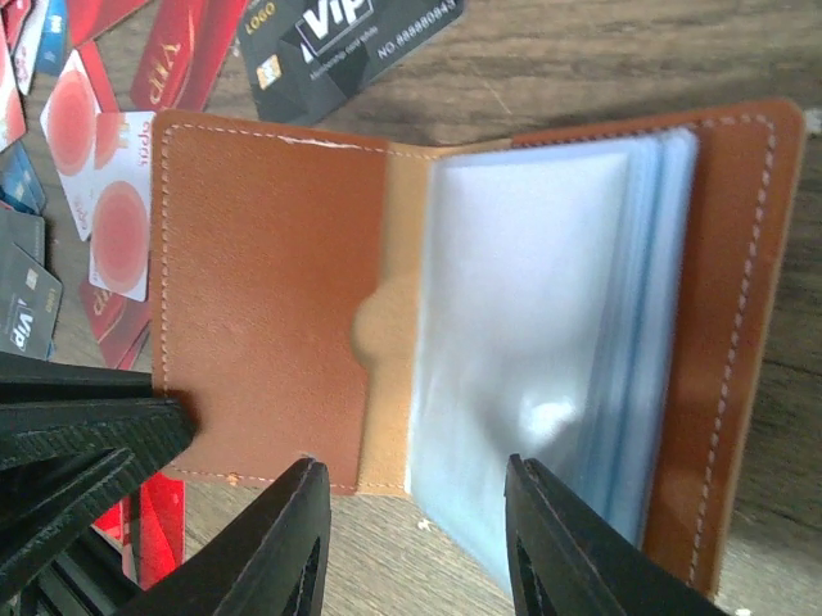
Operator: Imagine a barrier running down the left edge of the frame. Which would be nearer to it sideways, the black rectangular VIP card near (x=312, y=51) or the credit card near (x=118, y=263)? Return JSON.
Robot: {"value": "the credit card"}
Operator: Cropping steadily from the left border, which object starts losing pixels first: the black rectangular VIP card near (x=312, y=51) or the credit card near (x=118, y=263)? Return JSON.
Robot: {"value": "the credit card"}
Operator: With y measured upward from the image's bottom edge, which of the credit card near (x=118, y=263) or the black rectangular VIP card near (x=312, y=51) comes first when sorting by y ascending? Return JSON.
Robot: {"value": "the credit card"}
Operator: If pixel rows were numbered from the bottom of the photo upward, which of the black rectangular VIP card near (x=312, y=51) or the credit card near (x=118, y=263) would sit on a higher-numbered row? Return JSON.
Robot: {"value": "the black rectangular VIP card"}
